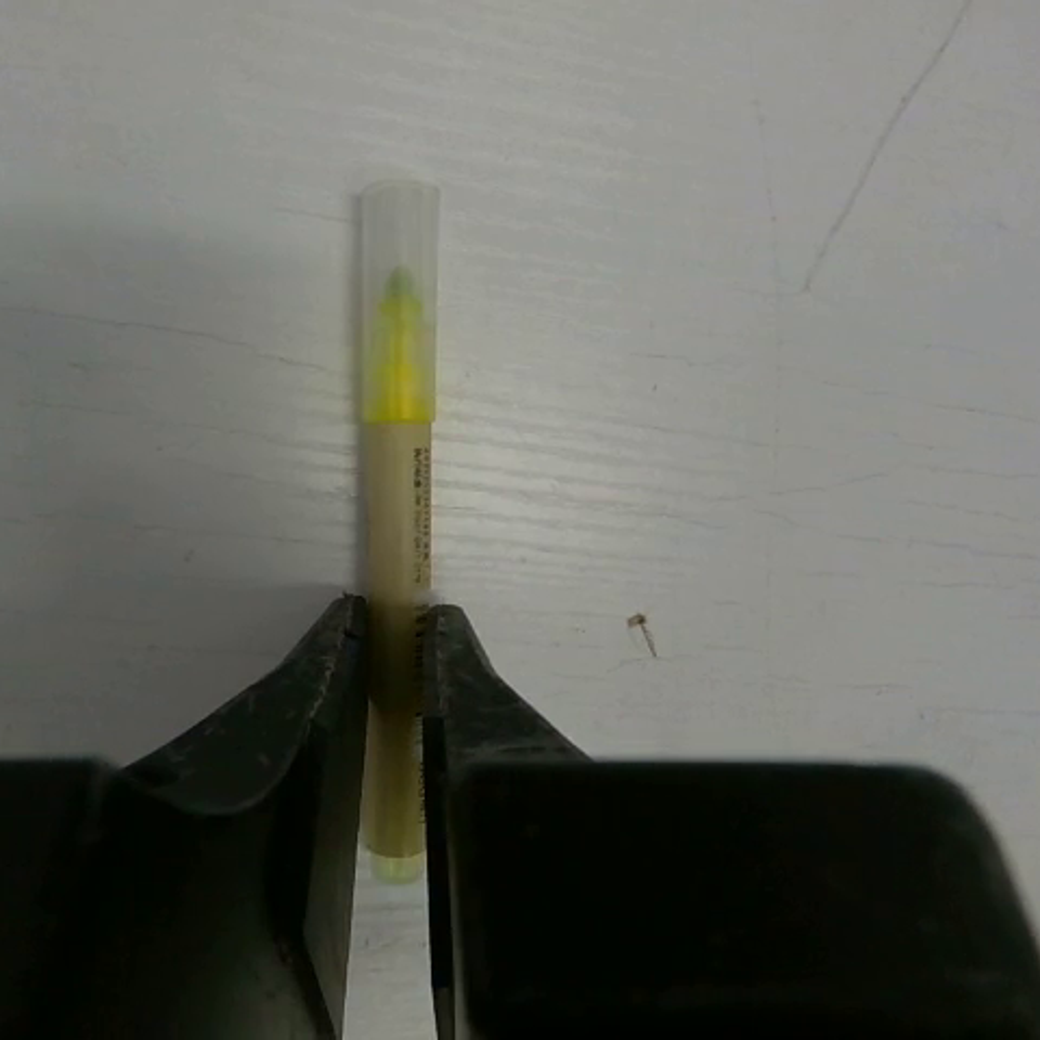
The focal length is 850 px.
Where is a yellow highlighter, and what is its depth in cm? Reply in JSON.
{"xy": [395, 211], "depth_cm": 14.2}
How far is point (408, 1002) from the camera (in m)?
0.16
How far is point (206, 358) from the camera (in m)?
0.14
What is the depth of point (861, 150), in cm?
16.3
